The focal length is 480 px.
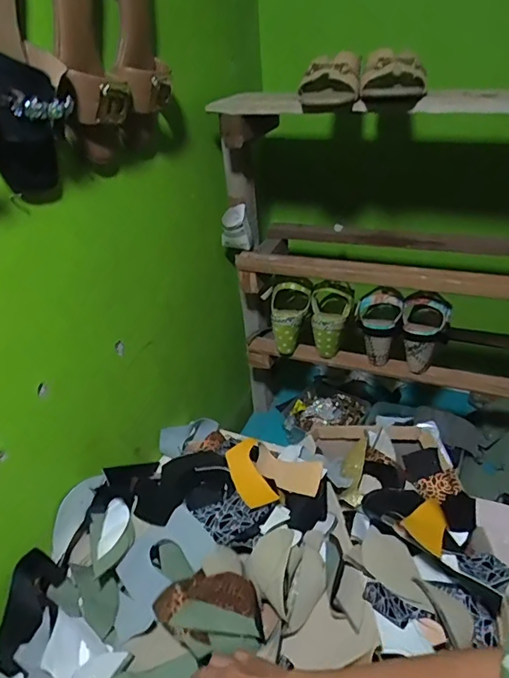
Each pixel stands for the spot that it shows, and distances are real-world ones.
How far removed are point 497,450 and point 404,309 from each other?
0.400m

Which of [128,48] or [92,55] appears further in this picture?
[128,48]

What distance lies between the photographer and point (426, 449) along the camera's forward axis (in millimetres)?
734

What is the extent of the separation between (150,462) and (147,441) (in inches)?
1.62

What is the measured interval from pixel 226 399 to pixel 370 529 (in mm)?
531

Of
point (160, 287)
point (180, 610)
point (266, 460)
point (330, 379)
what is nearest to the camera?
point (180, 610)

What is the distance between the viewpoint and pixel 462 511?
641 mm

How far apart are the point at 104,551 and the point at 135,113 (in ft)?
1.957

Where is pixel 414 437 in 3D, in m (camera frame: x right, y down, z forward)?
(0.254, 0.156, 0.763)

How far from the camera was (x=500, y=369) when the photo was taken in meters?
1.087

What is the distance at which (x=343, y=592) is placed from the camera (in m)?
0.592

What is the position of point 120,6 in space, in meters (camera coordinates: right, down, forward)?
(-0.173, -0.431, 0.619)

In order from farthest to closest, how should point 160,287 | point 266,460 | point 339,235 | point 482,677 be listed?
point 339,235, point 160,287, point 266,460, point 482,677

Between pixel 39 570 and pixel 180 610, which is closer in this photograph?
pixel 180 610

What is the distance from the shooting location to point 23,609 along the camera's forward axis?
2.029 ft

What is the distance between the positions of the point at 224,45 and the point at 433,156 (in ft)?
1.593

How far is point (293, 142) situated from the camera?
116.8cm

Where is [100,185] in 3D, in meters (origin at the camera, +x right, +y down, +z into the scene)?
(-0.212, -0.212, 0.659)

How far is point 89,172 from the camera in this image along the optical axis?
2.057 ft

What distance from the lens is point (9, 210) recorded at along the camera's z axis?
0.527 m

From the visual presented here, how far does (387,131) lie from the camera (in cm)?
98.7

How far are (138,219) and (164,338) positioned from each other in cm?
22.5

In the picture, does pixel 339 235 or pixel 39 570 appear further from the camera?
pixel 339 235
